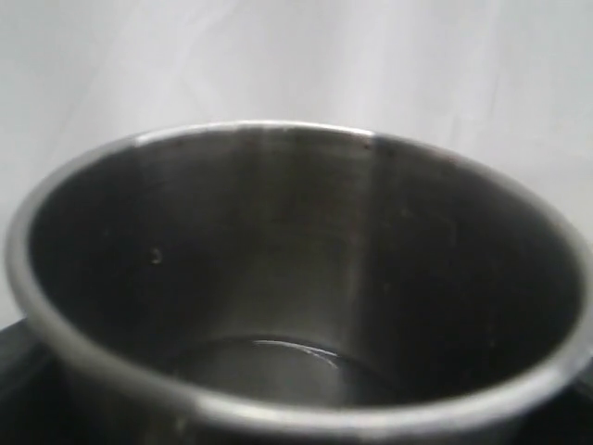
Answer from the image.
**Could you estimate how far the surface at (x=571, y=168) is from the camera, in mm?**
514

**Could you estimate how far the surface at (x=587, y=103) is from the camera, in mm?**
475

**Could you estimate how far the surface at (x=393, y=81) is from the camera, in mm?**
359

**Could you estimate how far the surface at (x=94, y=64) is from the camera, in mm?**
266

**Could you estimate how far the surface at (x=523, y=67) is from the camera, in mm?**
411

